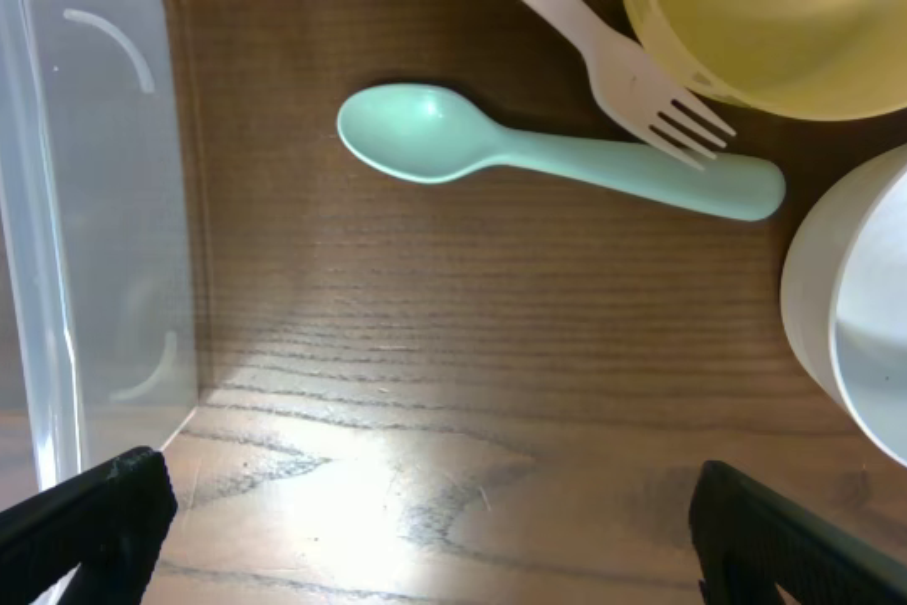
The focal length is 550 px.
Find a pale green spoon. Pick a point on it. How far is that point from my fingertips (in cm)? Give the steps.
Where the fingertips would meet: pixel (422, 500), depth ≈ 9.5 cm
Pale green spoon: pixel (415, 131), depth ≈ 19.0 cm
Ahead = object depth − fingertip depth = 19.0 − 9.5 = 9.5 cm
Right of the fingertips ≈ -0.2 cm
Down from the fingertips ≈ -9.4 cm
Straight-line distance = √(ahead² + right² + down²) = √(9.5² + (-0.2)² + (-9.4)²) = 13.4 cm
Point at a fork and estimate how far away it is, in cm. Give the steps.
Location: (635, 91)
Edges: (598, 104), (643, 52)
Apparent size = √((643 − 598)² + (104 − 52)²) = 69 px
True size ≈ 2.4 cm
Depth = focal length × true size ÷ apparent size = 550 × 2.4 ÷ 69 = 19.1 cm
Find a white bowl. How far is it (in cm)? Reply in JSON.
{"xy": [874, 271], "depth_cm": 20.2}
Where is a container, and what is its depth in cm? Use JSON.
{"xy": [46, 358], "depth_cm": 21.8}
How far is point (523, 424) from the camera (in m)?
0.219
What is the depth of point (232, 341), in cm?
21.7
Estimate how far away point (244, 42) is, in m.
0.195
